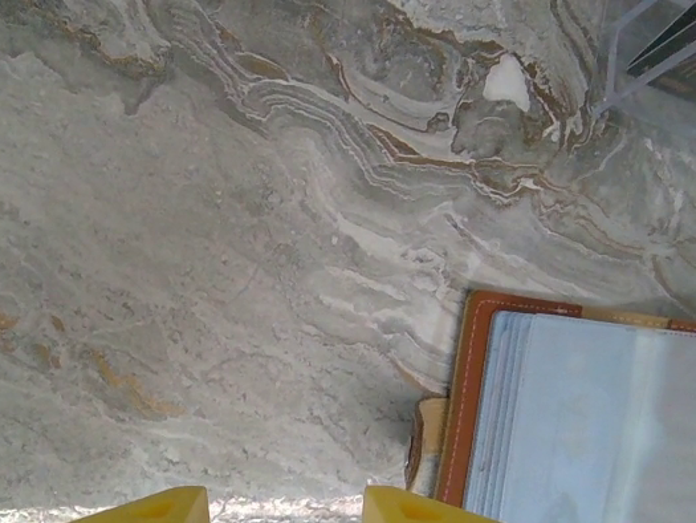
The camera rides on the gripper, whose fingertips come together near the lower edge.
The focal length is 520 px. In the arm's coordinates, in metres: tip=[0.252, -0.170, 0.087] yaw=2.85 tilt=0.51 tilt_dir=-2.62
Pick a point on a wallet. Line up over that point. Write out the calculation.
Wallet: pixel (570, 432)
Going straight down, the gripper lands at: (198, 412)
Gap right in the image ~ 0.146 m
Gap up in the image ~ -0.019 m
Image right, in the arm's axes = (cos(yaw), sin(yaw)) = (cos(2.85), sin(2.85)) = (-0.958, 0.287)
Image up, in the arm's axes = (-sin(yaw), cos(yaw)) = (-0.287, -0.958)
Move = gap right * image right + gap up * image up = 0.146 * (-0.958, 0.287) + (-0.019) * (-0.287, -0.958) = (-0.134, 0.060) m
Goal = tip + move = (0.252, -0.170) + (-0.134, 0.060) = (0.118, -0.110) m
Distance to move = sqrt((-0.134)**2 + 0.060**2) = 0.147 m
Lined up before the move (within 0.02 m)? 0.147 >= 0.02, so no
